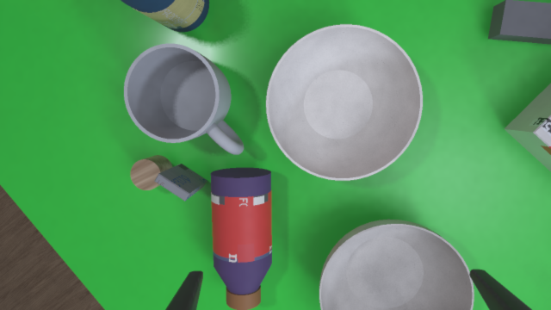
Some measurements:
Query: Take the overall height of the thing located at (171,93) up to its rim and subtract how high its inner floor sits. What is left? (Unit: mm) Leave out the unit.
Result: 54
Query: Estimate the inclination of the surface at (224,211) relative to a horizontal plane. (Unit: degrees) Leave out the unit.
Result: 23
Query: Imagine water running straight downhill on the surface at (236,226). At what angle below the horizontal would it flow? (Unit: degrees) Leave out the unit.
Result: 0
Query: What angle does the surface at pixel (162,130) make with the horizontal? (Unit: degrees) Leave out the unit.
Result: 88
